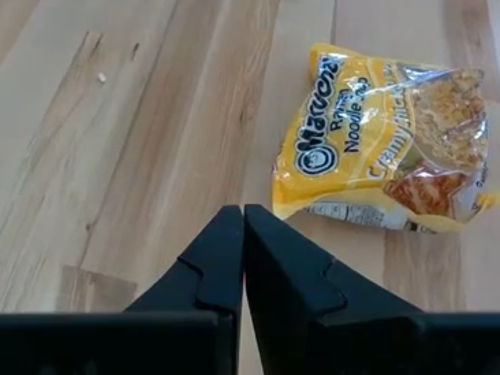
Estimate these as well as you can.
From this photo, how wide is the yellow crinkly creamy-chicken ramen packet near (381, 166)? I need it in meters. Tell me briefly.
The width across the yellow crinkly creamy-chicken ramen packet near (381, 166) works out to 0.103 meters.
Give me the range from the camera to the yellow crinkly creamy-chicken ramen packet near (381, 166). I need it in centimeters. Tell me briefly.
The yellow crinkly creamy-chicken ramen packet near (381, 166) is at a depth of 23.2 centimeters.
